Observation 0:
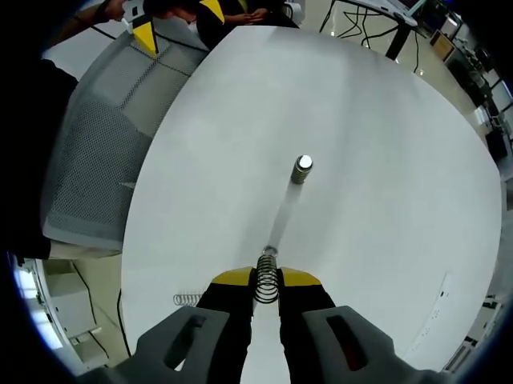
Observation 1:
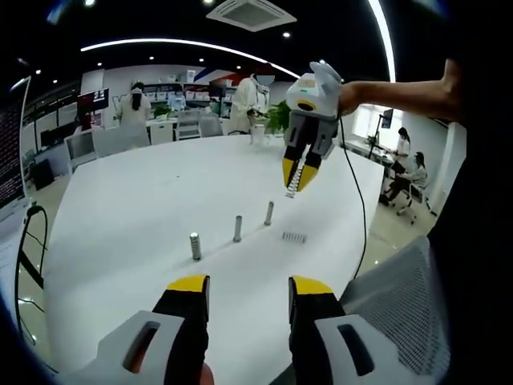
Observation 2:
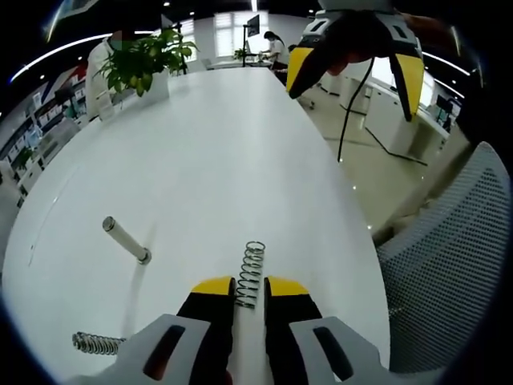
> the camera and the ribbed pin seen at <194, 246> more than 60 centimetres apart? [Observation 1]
no
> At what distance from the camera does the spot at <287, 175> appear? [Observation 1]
27.3 centimetres
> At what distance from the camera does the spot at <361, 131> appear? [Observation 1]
418.8 centimetres
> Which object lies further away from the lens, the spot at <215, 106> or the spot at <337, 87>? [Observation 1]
the spot at <215, 106>
